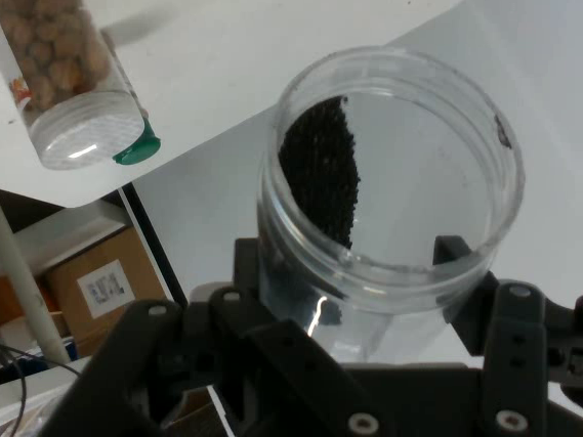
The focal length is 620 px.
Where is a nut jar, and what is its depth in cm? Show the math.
Position in the image: (55, 69)
Endpoints: (4, 78), (99, 36)
Apparent size = √((99 − 4)² + (78 − 36)²) = 104 px
Physical size ≈ 6.1 cm
Depth = focal length × physical size / apparent size = 620 × 6.1 / 104 = 36.4 cm
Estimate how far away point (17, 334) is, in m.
1.246
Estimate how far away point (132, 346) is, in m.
0.123
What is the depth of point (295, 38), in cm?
67.3
